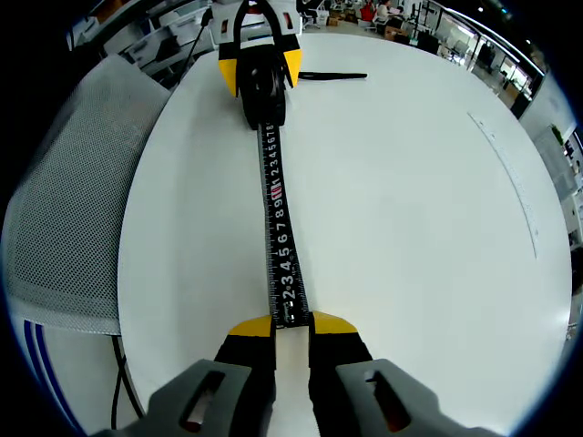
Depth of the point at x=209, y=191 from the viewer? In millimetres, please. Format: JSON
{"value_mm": 166}
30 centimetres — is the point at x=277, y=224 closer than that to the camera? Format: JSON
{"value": true}
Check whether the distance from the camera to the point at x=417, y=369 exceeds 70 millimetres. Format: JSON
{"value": true}
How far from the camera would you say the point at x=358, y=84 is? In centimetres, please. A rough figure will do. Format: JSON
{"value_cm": 22}
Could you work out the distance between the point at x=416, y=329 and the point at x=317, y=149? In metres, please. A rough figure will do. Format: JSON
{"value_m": 0.18}
